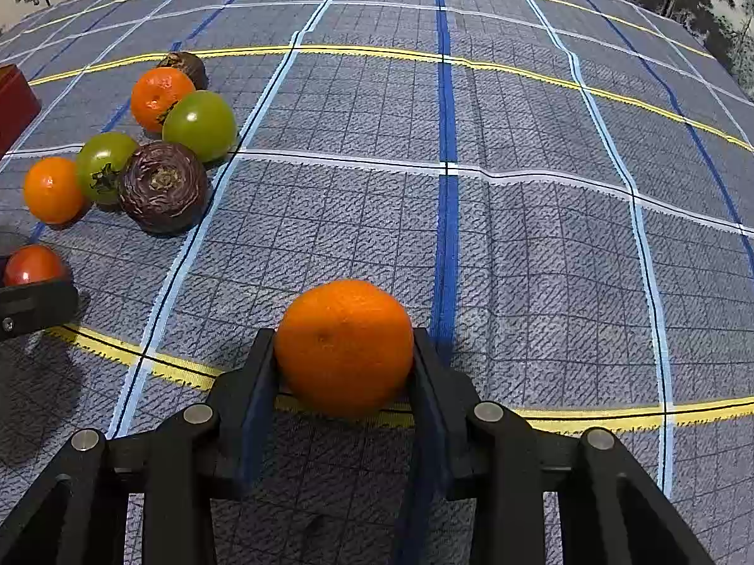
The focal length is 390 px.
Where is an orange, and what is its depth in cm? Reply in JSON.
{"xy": [345, 336], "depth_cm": 9.5}
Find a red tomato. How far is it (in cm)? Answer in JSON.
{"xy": [33, 262], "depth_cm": 12.5}
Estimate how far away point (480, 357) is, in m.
0.120
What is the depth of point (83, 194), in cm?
16.0
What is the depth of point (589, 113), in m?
0.200
